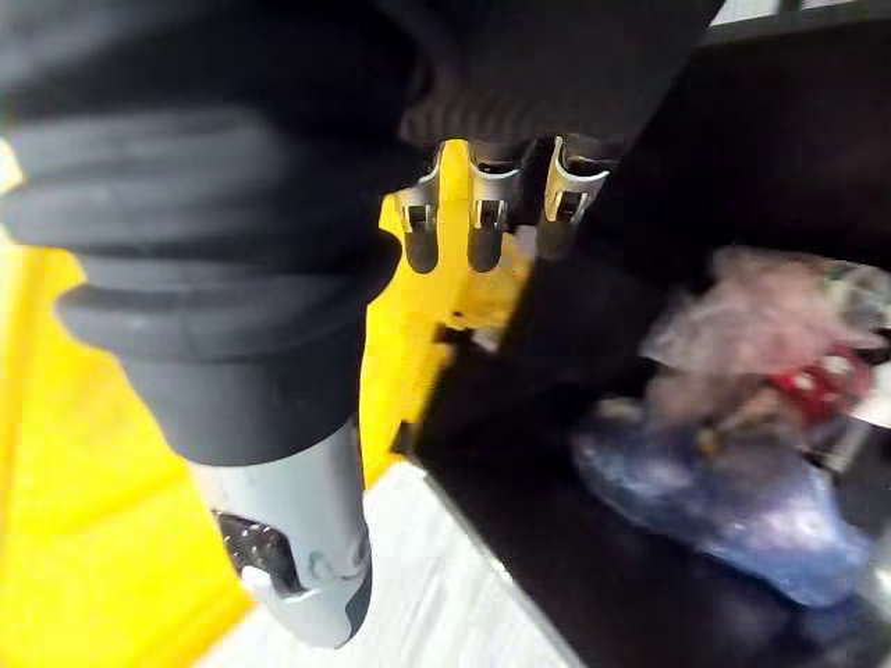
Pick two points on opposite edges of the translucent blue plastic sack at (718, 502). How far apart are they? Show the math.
Actual span ≈ 13.3 cm
Edge pixels: (696, 548), (757, 423)
Apparent span = sqrt((757 - 696)^2 + (548 - 423)^2) = 139 px
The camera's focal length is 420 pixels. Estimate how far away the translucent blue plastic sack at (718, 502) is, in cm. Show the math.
Distance from the camera = focal length * actual span / apparent span = 420 * 13.3 / 139 = 40.2 cm
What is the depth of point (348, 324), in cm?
6.2
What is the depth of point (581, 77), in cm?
7.4
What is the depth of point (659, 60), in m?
0.07
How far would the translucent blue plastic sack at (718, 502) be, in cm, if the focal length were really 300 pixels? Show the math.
Distance from the camera = focal length * actual span / apparent span = 300 * 13.3 / 139 = 28.7 cm
